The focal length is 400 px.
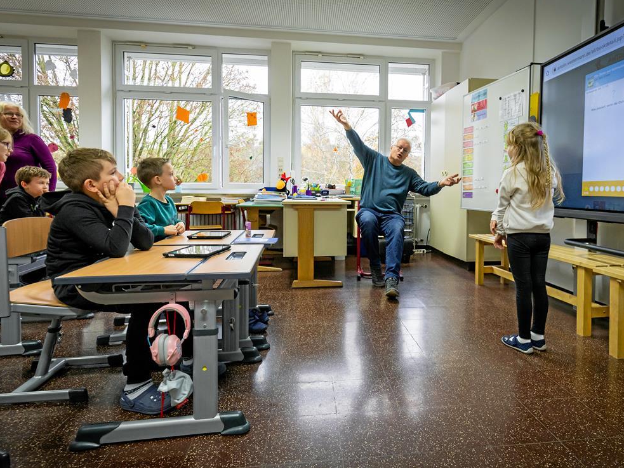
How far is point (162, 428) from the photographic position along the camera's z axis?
129cm

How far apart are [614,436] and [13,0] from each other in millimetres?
6082

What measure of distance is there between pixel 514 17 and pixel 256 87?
3.17 meters

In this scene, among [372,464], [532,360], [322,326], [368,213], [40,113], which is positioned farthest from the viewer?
[40,113]

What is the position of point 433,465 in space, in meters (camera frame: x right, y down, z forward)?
(0.36, 0.68, 1.18)

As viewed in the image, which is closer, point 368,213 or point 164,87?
point 368,213

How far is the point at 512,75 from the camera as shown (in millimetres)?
3337

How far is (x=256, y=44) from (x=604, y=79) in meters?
4.22

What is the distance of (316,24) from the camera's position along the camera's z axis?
4.92m

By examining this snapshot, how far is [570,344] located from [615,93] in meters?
1.34

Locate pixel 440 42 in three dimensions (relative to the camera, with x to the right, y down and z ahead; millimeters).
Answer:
(1688, -2528, 5337)

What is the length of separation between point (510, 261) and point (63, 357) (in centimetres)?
229

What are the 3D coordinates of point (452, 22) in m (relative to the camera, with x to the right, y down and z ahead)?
(1.66, -2.50, 4.79)

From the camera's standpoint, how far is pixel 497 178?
3.55 m

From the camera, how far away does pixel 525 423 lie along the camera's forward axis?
4.59 ft

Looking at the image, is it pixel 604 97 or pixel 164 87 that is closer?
pixel 604 97

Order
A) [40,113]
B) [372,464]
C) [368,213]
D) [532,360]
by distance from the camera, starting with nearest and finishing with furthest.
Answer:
[372,464] → [532,360] → [368,213] → [40,113]

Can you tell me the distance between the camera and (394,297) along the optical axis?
310cm

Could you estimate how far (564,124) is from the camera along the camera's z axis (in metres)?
2.56

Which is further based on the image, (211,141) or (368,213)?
(211,141)

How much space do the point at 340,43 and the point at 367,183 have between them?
2464 mm

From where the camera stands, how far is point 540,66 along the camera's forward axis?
2.93m

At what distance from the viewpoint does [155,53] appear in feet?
17.4
